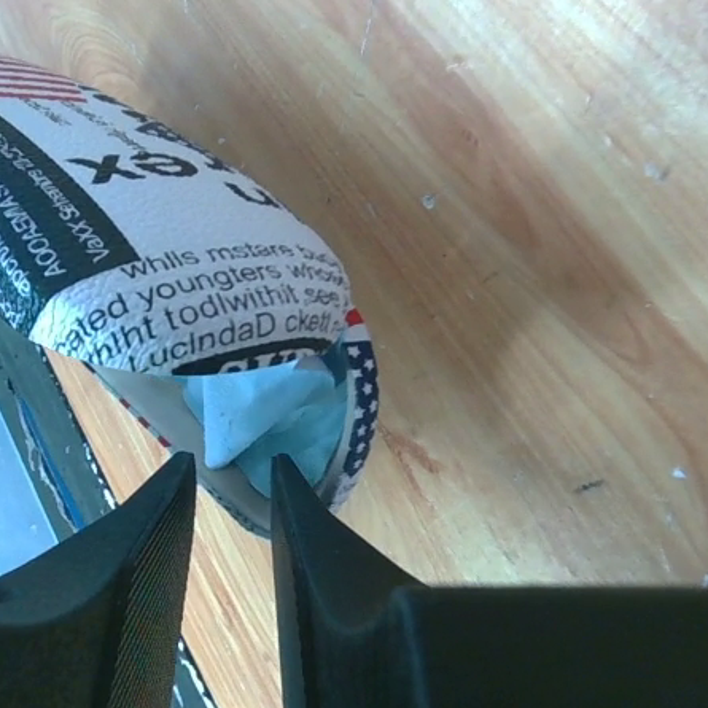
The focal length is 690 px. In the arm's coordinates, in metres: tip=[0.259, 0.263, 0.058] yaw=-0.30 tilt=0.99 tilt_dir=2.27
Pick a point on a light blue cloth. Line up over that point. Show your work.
Light blue cloth: pixel (271, 409)
Spot straight below the gripper: (254, 458)
Offset right in the picture ≈ 0.005 m
Offset up in the picture ≈ 0.014 m
Picture right, in the arm's axes = (cos(yaw), sin(yaw)) = (cos(-0.30), sin(-0.30)) = (0.955, -0.296)
Picture up, in the arm's axes = (-sin(yaw), cos(yaw)) = (0.296, 0.955)
Move = offset right * picture right + offset up * picture up = 0.005 * (0.955, -0.296) + 0.014 * (0.296, 0.955) = (0.009, 0.012) m
Target = tip + move = (0.259, 0.263) + (0.009, 0.012) = (0.268, 0.275) m
Length of the move = sqrt(0.009^2 + 0.012^2) = 0.015 m
Lined up before moving (within 0.02 m)? 0.015 < 0.02, so yes
